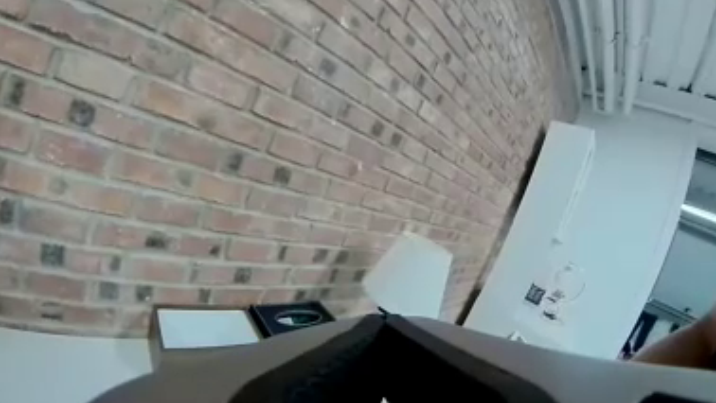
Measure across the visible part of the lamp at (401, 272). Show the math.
Physical size: about 19.0 cm
Edge pixels: (373, 267), (446, 281)
Size in the image = sqrt((446 - 373)^2 + (281 - 267)^2) = 74 px
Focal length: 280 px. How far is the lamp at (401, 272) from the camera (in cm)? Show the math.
Depth = focal length * physical size / size in the image = 280 * 19.0 / 74 = 71.9 cm
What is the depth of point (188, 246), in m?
0.47
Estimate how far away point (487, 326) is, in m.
1.48
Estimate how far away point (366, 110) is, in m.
0.67
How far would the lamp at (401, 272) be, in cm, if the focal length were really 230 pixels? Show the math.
Depth = focal length * physical size / size in the image = 230 * 19.0 / 74 = 59.1 cm
